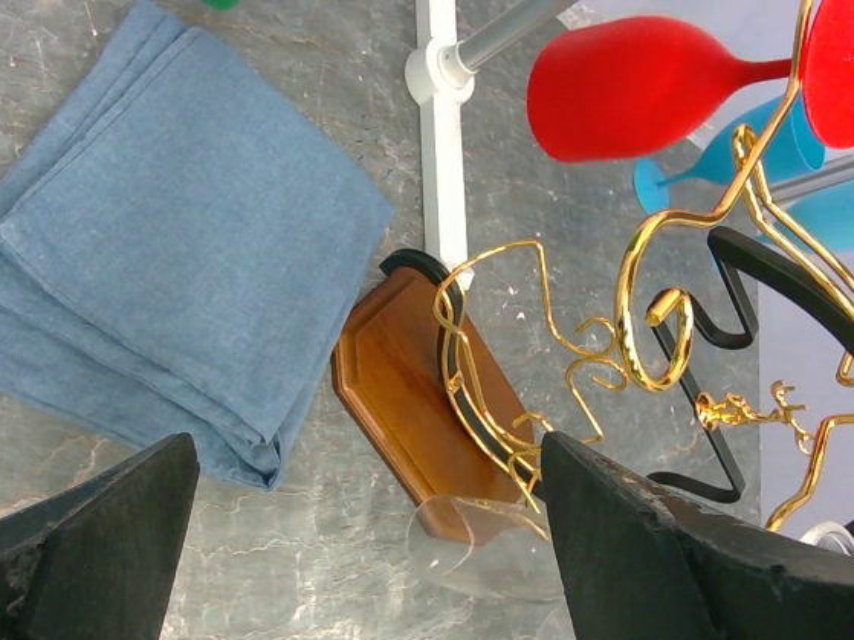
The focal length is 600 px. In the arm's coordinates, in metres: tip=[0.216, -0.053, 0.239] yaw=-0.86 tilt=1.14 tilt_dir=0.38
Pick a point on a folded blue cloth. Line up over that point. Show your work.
Folded blue cloth: pixel (167, 243)
Going straight down, the gripper lands at: (134, 454)
Gap right in the image ~ 0.007 m
Gap up in the image ~ 0.120 m
Image right, in the arm's axes = (cos(yaw), sin(yaw)) = (cos(-0.86), sin(-0.86)) = (0.652, -0.758)
Image up, in the arm's axes = (-sin(yaw), cos(yaw)) = (0.758, 0.652)
Move = gap right * image right + gap up * image up = 0.007 * (0.652, -0.758) + 0.120 * (0.758, 0.652) = (0.096, 0.073) m
Target = tip + move = (0.216, -0.053) + (0.096, 0.073) = (0.312, 0.020) m
Length of the move = sqrt(0.096**2 + 0.073**2) = 0.121 m
Lined up before moving (within 0.02 m)? 0.121 >= 0.02, so no
